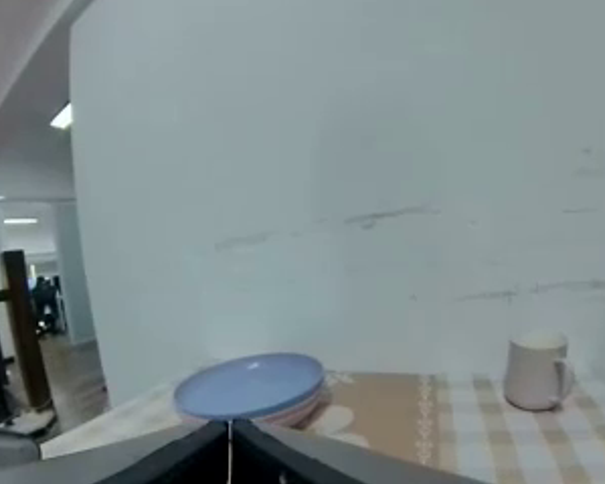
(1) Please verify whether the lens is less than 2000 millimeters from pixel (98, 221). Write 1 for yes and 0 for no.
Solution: 1
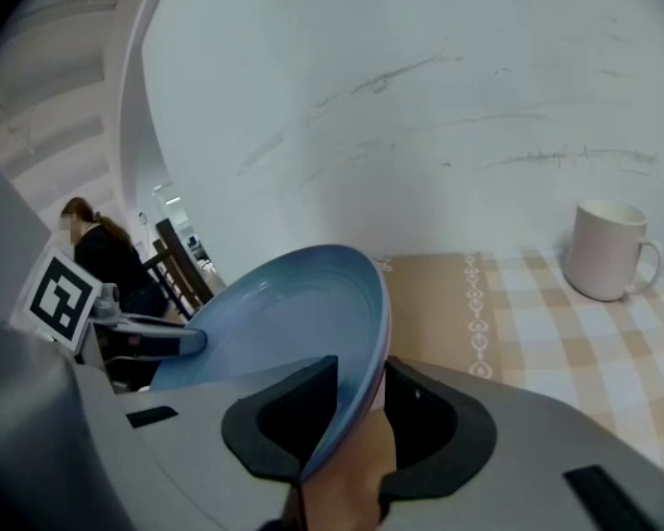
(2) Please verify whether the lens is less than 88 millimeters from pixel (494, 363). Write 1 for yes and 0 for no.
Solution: 0
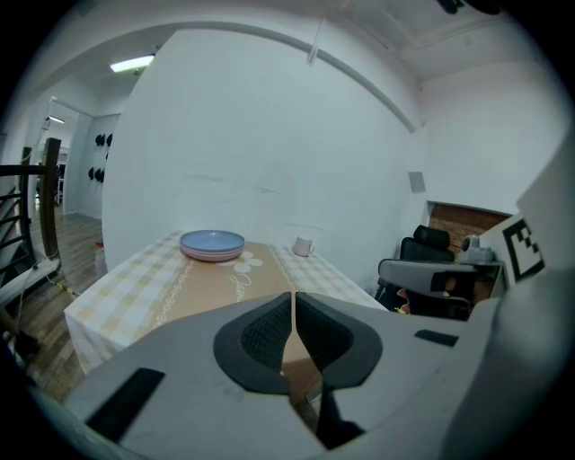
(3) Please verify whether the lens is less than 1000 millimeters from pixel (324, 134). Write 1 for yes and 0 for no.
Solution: 1
